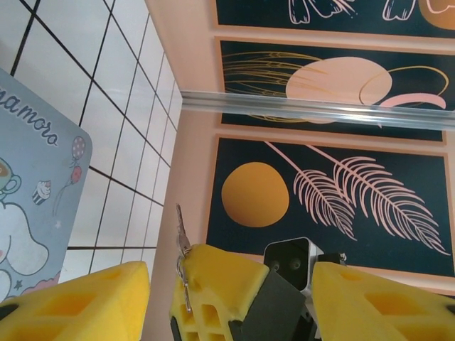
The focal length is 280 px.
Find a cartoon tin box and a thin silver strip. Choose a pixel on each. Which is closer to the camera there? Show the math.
Cartoon tin box: pixel (45, 149), depth ≈ 17.0 cm
Thin silver strip: pixel (228, 103), depth ≈ 80.5 cm
Compare the depths: 17.0 < 80.5
Closer: cartoon tin box
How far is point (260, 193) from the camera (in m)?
0.753
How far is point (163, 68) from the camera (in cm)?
58.7
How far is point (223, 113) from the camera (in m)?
0.819
